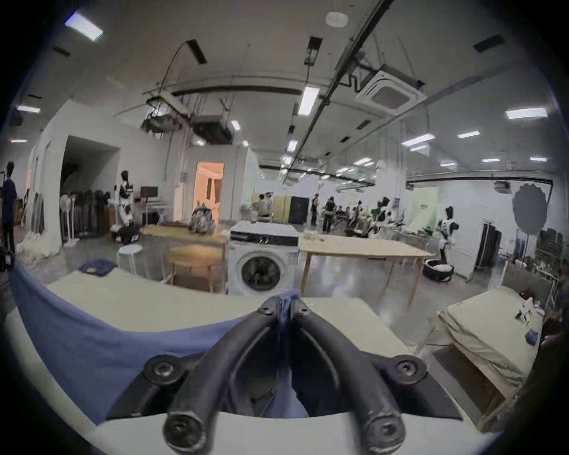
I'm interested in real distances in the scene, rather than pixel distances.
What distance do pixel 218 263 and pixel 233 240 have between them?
449 mm

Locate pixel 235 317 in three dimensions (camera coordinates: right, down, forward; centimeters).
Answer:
(-23.6, 43.1, 71.1)

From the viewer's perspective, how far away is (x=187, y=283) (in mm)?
1918

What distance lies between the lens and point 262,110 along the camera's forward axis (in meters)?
6.387

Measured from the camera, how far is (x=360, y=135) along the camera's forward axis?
747.1cm

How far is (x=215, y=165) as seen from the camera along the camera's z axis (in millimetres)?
5993

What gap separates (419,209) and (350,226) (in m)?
3.041

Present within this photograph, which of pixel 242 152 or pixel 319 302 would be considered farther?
pixel 242 152

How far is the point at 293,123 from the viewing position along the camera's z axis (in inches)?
298.12

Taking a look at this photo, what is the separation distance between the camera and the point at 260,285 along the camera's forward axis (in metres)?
1.469

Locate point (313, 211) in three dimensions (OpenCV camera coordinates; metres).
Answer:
(1.397, -0.761, 7.972)

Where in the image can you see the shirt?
(91, 339)

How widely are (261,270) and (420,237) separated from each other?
13.618 feet

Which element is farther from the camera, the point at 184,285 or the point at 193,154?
the point at 193,154

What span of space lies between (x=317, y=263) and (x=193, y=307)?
303.1 centimetres

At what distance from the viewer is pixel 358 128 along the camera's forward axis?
6.893m

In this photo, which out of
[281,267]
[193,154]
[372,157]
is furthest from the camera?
[372,157]

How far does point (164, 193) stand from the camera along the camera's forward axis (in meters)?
5.017
